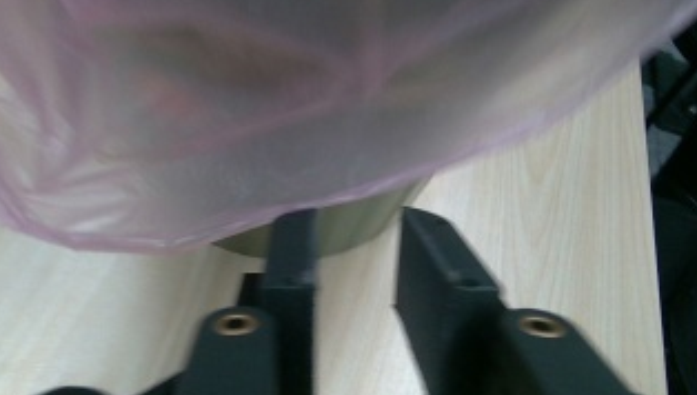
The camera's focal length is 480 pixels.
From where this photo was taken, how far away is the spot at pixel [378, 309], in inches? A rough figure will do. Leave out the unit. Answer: 9
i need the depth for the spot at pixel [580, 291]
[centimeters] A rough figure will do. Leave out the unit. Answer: 25
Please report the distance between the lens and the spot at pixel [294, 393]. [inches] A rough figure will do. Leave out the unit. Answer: 3
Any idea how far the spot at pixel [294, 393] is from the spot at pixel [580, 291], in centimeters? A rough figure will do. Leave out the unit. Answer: 21
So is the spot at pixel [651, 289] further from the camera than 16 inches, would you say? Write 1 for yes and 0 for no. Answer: 0
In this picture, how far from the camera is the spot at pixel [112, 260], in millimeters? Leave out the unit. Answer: 215
